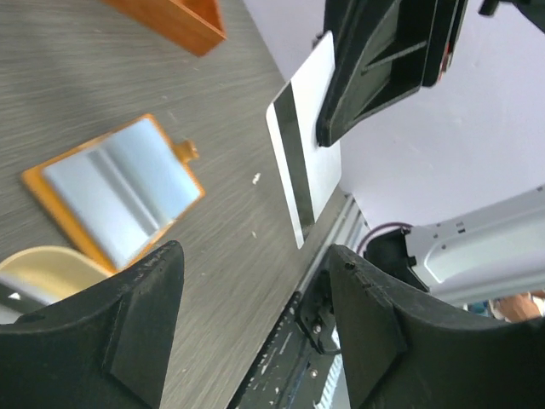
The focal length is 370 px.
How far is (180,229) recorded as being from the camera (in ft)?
1.193

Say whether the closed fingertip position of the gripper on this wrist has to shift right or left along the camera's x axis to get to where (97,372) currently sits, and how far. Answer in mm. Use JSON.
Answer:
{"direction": "left", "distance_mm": 27}

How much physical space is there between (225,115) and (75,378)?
0.476m

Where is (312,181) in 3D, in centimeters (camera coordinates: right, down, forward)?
(1.9, -1.1, 17.0)

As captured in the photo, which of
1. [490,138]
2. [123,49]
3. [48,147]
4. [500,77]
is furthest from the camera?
[490,138]

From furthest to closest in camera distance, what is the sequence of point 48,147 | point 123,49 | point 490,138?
point 490,138 > point 123,49 > point 48,147

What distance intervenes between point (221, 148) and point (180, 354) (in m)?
0.257

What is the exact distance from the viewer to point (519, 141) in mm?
657

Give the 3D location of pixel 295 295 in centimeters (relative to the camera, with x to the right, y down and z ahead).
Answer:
(3.1, 12.1, 49.3)

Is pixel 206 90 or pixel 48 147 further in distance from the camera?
pixel 206 90

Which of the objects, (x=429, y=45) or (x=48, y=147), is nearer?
(x=429, y=45)

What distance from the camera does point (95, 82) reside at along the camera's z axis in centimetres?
34.2

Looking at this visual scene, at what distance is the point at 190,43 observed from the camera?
1.564 ft

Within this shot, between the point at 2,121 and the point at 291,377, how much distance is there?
37.6 cm

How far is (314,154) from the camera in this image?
0.164 metres

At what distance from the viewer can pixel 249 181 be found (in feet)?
1.636

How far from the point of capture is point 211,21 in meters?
0.496

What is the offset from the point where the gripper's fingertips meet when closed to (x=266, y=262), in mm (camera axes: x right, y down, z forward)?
(-1, 54, 315)

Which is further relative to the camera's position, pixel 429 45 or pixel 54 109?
pixel 54 109

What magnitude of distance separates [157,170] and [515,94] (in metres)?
0.613

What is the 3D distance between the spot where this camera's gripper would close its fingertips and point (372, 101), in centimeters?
9.8

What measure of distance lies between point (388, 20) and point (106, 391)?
0.573 ft

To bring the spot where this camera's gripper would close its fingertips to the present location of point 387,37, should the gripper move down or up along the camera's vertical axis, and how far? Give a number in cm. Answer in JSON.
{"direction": "up", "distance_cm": 9.8}

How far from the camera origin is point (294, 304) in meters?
0.481

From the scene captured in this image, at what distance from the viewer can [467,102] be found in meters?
0.662

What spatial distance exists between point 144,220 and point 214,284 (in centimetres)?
10.3

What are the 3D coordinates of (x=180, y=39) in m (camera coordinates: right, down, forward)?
(-0.117, -0.210, 0.465)
